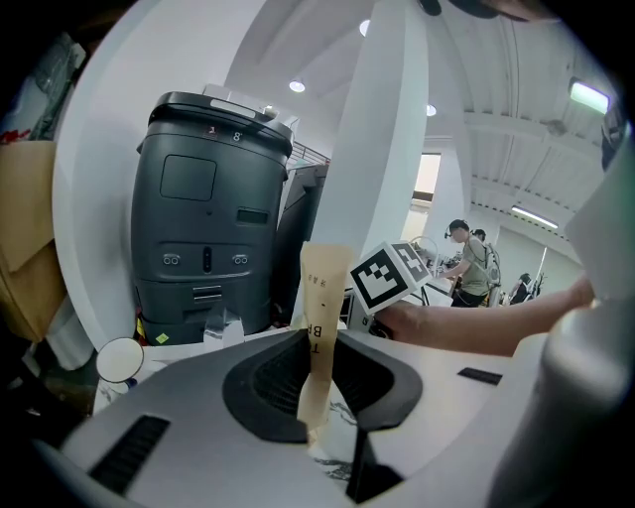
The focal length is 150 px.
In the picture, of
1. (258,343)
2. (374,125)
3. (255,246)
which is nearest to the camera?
(258,343)

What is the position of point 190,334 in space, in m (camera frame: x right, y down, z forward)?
(-0.506, 0.317, 0.454)

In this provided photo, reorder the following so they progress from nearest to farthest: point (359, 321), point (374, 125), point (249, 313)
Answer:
point (359, 321) < point (374, 125) < point (249, 313)

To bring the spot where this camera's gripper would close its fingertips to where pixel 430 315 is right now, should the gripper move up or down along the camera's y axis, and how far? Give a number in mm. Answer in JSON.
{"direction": "down", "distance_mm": 20}

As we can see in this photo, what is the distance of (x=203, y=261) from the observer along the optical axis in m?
0.426

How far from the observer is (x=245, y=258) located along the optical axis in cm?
52.2

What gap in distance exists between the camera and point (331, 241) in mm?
477

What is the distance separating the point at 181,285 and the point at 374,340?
1.906ft

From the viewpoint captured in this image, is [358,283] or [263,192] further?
[263,192]

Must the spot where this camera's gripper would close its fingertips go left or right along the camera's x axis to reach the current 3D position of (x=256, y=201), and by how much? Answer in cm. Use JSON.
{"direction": "left", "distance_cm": 21.4}

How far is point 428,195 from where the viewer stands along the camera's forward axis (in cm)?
426.3

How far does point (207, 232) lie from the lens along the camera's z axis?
1.336 ft

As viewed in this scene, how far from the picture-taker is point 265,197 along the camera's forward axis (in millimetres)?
500

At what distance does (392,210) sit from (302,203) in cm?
55.0

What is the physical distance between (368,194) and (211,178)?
0.448m

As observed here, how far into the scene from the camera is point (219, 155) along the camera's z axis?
0.347 metres

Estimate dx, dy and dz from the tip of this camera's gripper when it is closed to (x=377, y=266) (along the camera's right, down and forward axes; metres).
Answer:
(0.060, -0.042, 0.051)

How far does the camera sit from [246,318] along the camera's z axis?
1.990ft

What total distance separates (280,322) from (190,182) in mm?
843

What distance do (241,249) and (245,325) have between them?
1.199 ft

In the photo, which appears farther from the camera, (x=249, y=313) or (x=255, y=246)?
(x=249, y=313)

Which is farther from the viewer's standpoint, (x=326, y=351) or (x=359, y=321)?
(x=359, y=321)

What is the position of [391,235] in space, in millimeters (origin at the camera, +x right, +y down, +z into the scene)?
(231, -63, 432)

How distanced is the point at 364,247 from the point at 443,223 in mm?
5269

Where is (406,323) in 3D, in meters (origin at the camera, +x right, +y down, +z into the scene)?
(0.111, 0.084, 0.160)

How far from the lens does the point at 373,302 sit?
0.519ft

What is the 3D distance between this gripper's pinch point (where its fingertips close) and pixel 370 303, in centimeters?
7.3
